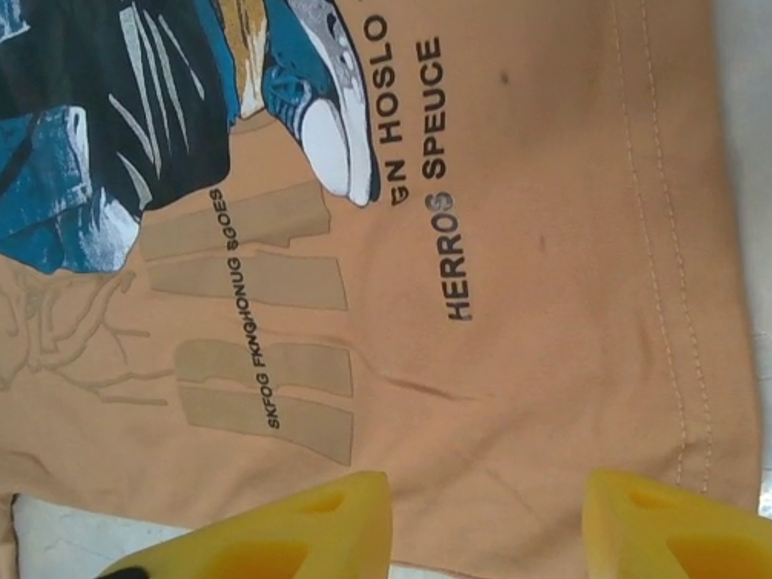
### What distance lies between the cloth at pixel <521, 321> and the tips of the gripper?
2.9 inches.

